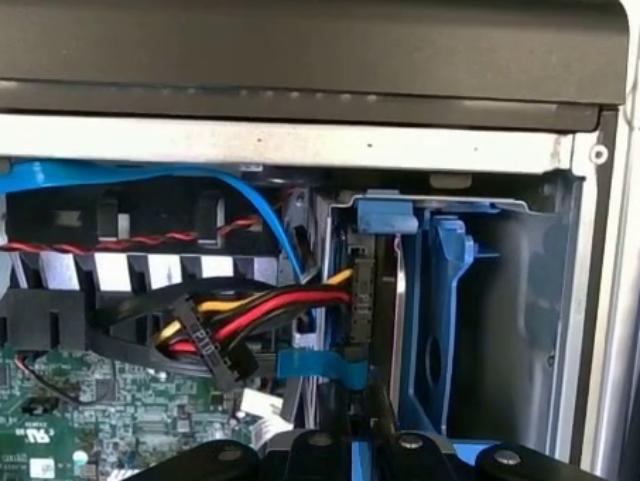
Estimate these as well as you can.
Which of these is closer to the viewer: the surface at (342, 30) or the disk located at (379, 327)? the surface at (342, 30)
